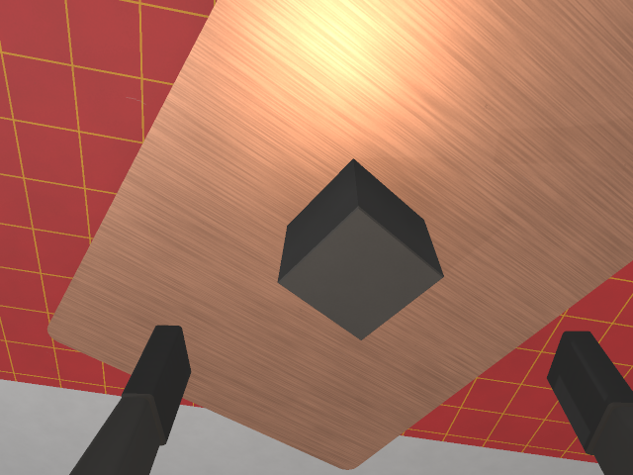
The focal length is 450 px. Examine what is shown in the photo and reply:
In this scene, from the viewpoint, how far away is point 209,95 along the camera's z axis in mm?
223

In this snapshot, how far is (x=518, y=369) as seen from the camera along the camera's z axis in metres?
0.320

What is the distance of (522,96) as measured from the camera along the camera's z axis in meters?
0.219

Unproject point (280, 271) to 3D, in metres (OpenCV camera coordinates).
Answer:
(-0.018, 0.017, 0.220)

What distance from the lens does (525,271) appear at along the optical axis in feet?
0.894

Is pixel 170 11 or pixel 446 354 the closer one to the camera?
pixel 170 11

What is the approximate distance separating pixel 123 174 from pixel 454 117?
18.0 cm

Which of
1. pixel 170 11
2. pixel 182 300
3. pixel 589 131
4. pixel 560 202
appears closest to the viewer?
pixel 170 11

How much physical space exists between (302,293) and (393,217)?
57mm

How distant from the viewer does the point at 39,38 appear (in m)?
0.214

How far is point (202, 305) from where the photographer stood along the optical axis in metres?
0.294

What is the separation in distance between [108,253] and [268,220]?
103 mm

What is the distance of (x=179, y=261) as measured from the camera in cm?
27.7

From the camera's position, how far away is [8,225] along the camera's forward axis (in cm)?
26.9

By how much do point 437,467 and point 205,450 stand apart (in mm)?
718

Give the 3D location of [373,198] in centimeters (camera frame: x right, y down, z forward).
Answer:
(2.7, -1.9, 21.4)

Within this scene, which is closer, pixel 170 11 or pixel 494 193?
pixel 170 11
